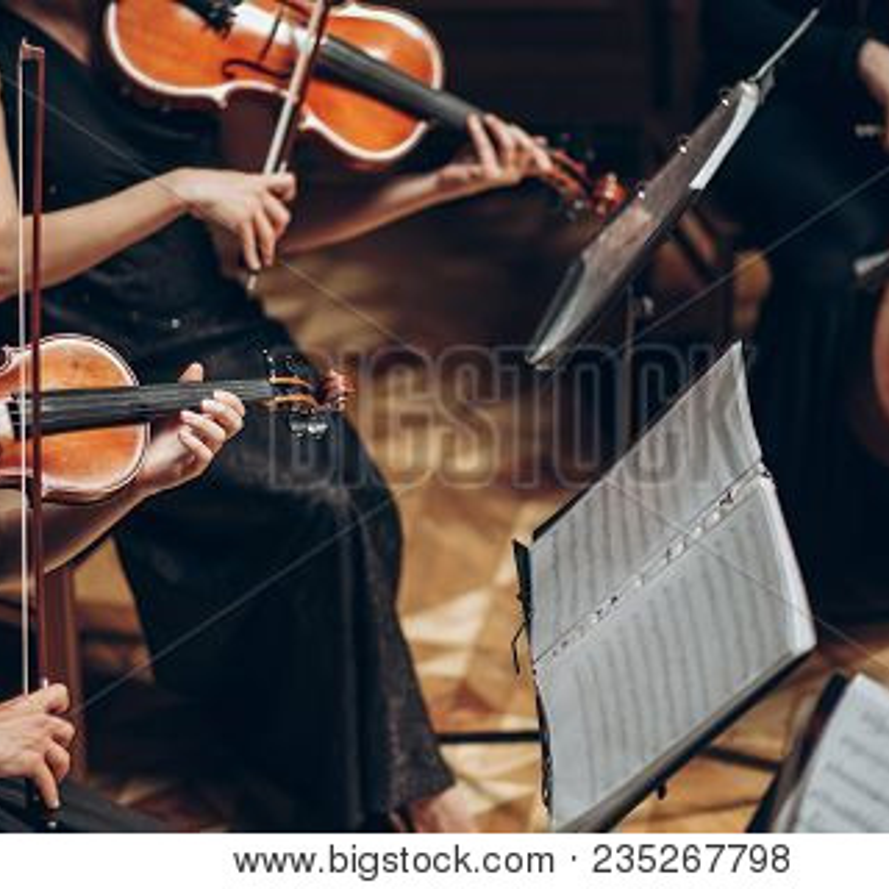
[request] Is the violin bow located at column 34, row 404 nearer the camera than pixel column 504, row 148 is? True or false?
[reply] True.
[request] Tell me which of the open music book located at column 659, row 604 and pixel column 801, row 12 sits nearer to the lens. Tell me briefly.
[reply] The open music book located at column 659, row 604, I think.
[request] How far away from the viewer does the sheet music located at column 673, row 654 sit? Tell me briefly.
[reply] The depth is 2.40 m.
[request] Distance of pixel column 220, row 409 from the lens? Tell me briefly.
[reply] Roughly 2.80 m.
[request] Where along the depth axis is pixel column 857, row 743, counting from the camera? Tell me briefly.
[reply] The camera is 2.31 m from pixel column 857, row 743.
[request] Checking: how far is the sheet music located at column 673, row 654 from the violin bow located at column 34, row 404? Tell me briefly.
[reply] Around 0.67 m, point to point.
